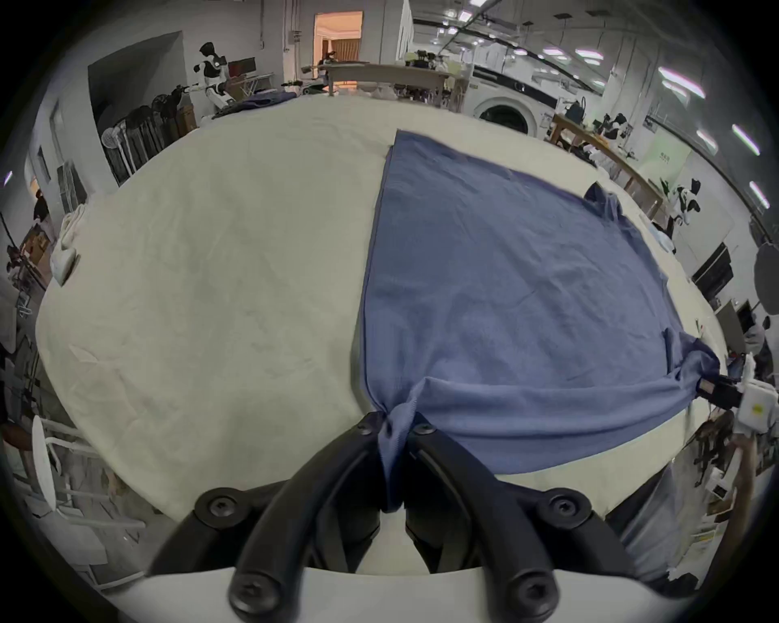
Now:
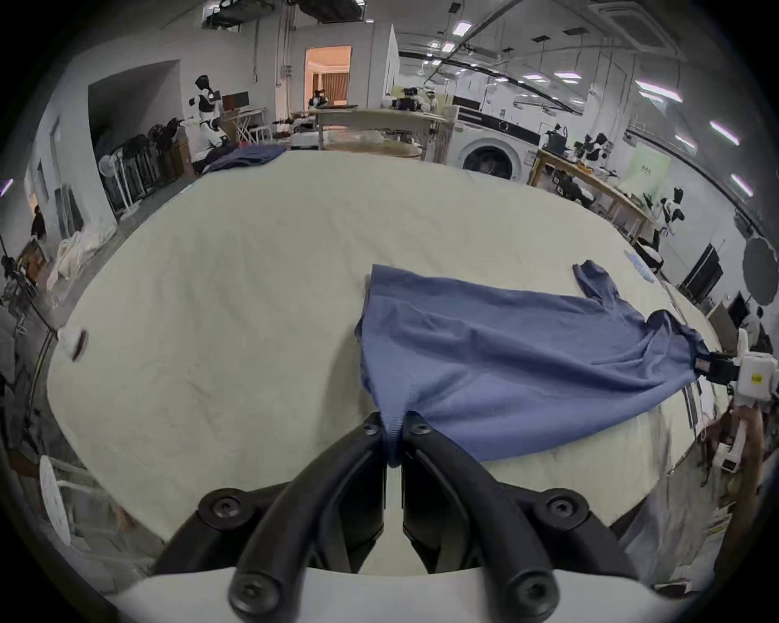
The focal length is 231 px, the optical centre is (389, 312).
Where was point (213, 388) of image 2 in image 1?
[190, 263]
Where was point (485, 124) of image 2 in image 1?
[501, 83]
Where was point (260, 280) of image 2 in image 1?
[261, 174]
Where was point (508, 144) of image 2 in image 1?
[524, 105]
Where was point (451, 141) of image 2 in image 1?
[465, 99]
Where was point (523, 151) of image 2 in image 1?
[540, 113]
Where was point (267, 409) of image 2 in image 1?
[243, 276]
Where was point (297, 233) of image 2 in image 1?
[303, 143]
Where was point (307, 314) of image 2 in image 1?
[306, 194]
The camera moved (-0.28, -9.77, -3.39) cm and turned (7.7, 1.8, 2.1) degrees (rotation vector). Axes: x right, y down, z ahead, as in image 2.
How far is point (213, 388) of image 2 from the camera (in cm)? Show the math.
Match in image 1: (190, 263)
Lens distortion: too large to triangulate
Estimated depth: about 19.0 cm
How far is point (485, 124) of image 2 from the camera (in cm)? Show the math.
Match in image 1: (501, 83)
Lens distortion: too large to triangulate
Estimated depth: about 100.9 cm
